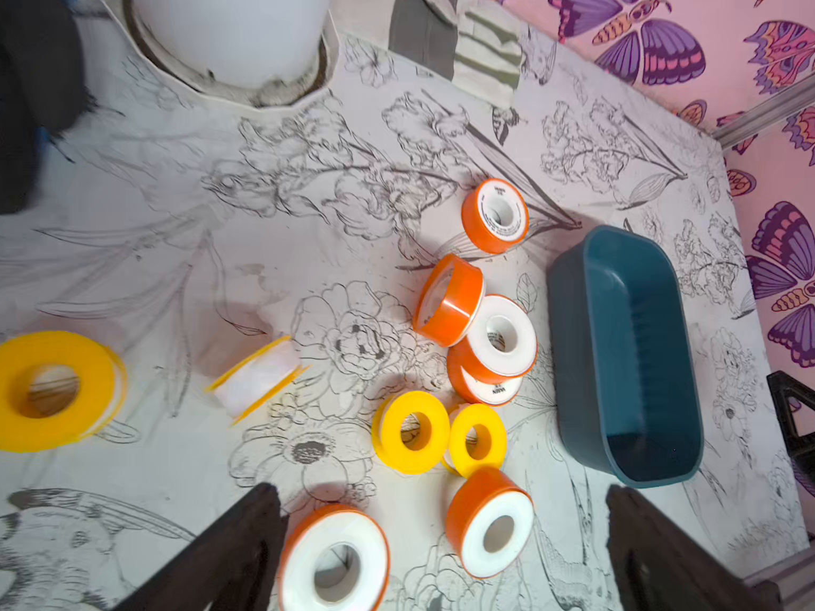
If you crop this photo from the bottom edge upward, is the black glove the last of the two to be cut away, compared with the sealing tape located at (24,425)?
yes
If the goal is to get the black glove nearer the photo's vertical midline, should I tap its right or left side?
left
To remove the sealing tape from the shot by discarding one half, right or left, which half goes?
left
With one ping from a sonar on the camera, would it pick up the echo off the sealing tape before the one off the orange roll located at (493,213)?
yes
If the image gets a direction arrow showing which way the gripper must move to reach the black glove, does it point right or left?
left
After a horizontal flip of this photo, the gripper would be on which side of the orange roll: left or right?
right
